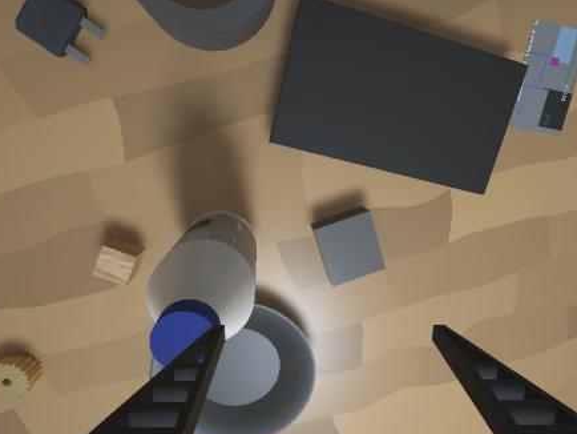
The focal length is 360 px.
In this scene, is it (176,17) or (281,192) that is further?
(281,192)

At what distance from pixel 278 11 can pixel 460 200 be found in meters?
0.223

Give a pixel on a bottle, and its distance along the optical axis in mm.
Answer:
(202, 284), 186 mm

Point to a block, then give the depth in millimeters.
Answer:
(348, 245), 304 millimeters

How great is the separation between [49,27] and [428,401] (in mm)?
465

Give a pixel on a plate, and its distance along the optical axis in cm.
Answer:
(255, 382), 34.6 cm

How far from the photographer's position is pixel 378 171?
12.55 inches

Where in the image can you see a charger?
(55,20)

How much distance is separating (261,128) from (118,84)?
0.371 ft

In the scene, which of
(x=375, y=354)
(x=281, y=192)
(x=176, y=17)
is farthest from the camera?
(x=375, y=354)

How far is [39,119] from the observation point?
29.2 cm

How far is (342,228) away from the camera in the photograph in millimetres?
301

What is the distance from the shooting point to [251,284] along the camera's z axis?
21.1cm

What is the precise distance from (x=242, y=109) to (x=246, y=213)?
0.281ft

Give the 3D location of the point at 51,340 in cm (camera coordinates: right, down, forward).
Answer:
(-21.0, 10.9, 32.7)

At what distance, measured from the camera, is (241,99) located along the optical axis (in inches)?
11.79

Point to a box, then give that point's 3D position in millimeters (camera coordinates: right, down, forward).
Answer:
(394, 97), at (81, -91, 279)

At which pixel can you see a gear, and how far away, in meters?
(12, 376), 0.310 meters

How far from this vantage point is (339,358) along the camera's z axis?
35.3 centimetres

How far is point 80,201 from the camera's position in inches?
12.04

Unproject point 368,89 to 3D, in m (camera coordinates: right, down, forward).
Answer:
(0.061, -0.095, 0.276)

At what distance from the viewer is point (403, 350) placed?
0.356 m

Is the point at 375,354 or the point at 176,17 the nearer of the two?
the point at 176,17
